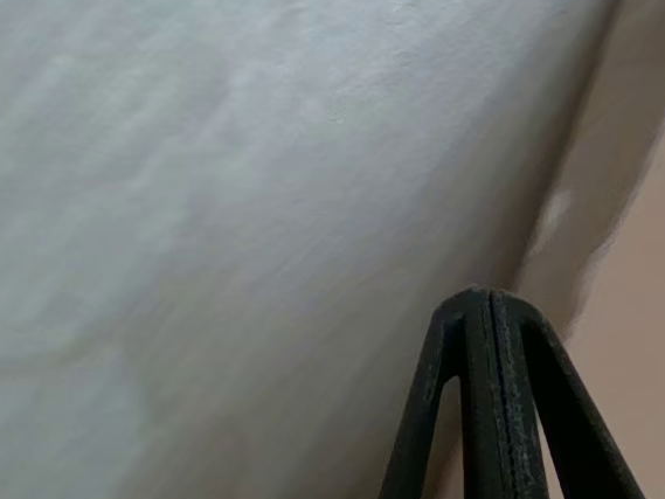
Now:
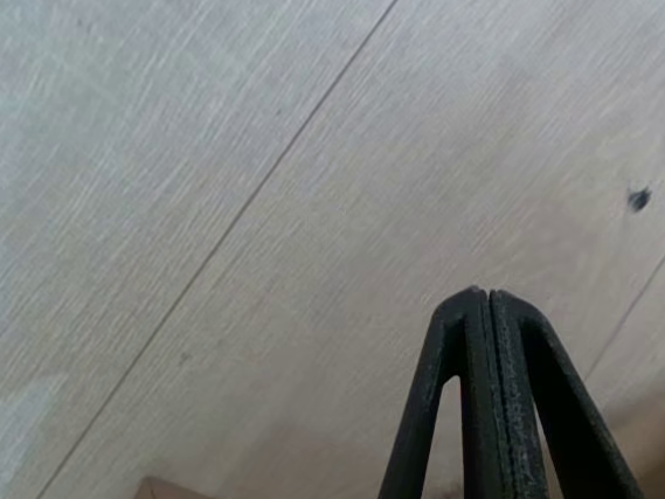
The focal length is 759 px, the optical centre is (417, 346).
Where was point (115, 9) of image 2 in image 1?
[443, 26]
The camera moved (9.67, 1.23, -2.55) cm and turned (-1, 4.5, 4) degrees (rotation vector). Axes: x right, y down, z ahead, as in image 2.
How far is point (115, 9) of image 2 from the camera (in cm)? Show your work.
Match in image 1: (443, 26)
Lens distortion: small
With the camera's turn undone = (443, 26) rotated by (1, -4.5, -4) degrees = (360, 11)
Disparity in x = 360 − 115 = 245 px
Pixels from centre = 360 − 417 = -57 px
Depth = (focal length × move right − pixels from centre × move ahead) / disparity = (759 × 9.67 − (-57) × (-2.55)) / 245 = (7339.53 − 145.35) / 245 = 7194.18 / 245 = 29.4 cm
